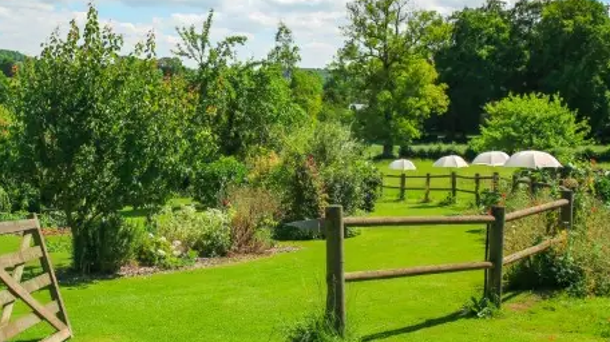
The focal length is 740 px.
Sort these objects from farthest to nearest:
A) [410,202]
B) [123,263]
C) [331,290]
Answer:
[410,202] → [123,263] → [331,290]

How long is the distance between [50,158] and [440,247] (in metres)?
8.71

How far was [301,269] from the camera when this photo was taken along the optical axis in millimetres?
14389

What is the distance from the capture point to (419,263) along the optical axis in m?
14.7

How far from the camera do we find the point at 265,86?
33.1 m

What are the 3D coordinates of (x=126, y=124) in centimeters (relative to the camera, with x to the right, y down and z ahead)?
(-356, -92, 1457)

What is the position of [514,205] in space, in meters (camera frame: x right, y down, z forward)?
(3.69, 0.61, 13.56)

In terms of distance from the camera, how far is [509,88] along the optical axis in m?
72.4

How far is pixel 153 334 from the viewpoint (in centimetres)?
882

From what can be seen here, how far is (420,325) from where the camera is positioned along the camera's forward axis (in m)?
9.09

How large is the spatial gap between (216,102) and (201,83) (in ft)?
11.1

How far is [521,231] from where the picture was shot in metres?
11.5

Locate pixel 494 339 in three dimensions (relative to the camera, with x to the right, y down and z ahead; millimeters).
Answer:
(2050, 1845, 8307)

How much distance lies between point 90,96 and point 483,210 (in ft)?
48.4

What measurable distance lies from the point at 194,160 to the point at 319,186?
525 cm

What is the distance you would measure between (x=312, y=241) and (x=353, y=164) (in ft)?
13.7

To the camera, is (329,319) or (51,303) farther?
(51,303)

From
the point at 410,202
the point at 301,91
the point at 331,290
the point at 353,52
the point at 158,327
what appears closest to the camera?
the point at 331,290

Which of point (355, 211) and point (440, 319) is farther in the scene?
point (355, 211)

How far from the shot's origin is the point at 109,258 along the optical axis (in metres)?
14.4

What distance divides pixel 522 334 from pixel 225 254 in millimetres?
9381

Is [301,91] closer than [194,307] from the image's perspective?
No

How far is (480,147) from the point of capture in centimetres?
4109
